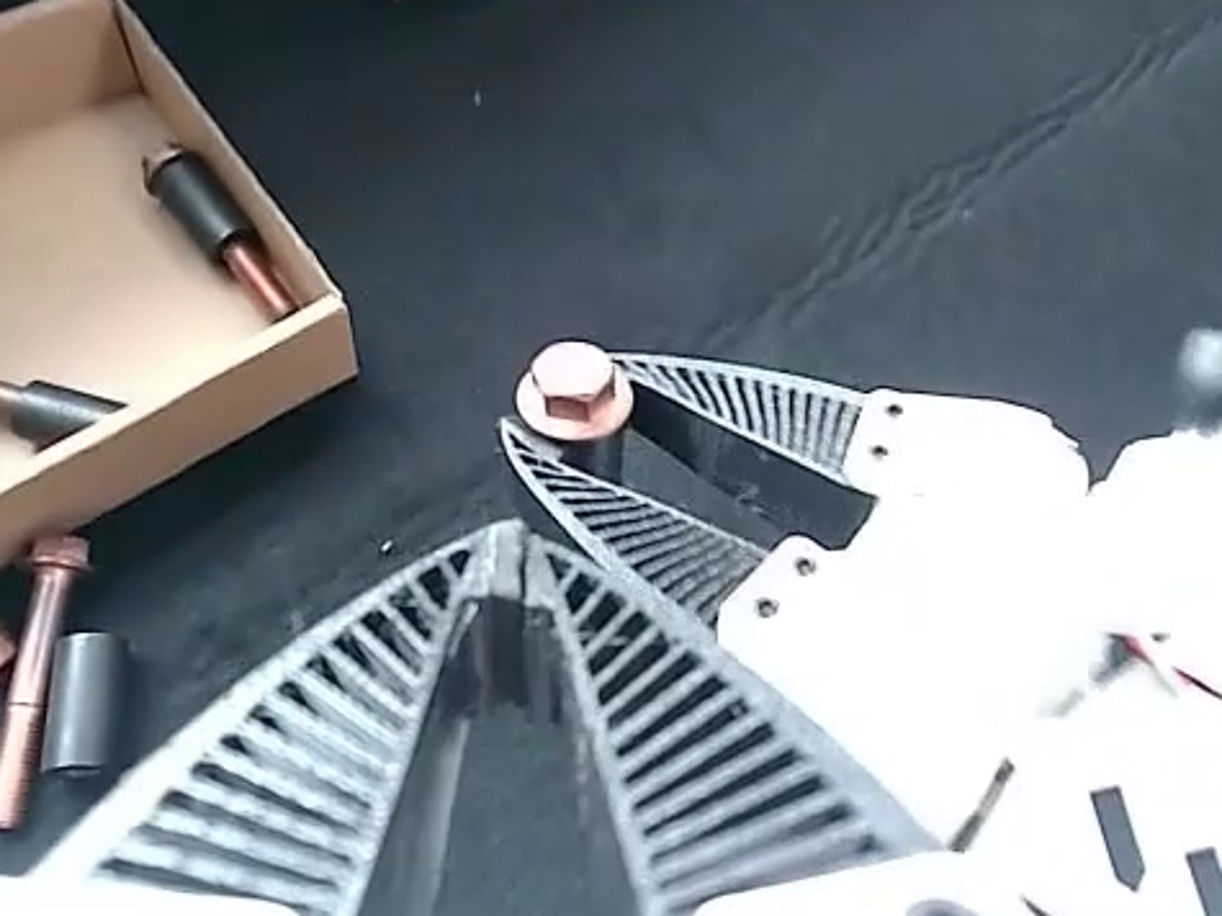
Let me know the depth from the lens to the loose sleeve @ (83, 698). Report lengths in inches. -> 12.4
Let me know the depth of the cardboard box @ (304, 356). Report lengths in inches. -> 13.9
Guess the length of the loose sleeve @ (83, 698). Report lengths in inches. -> 1.5
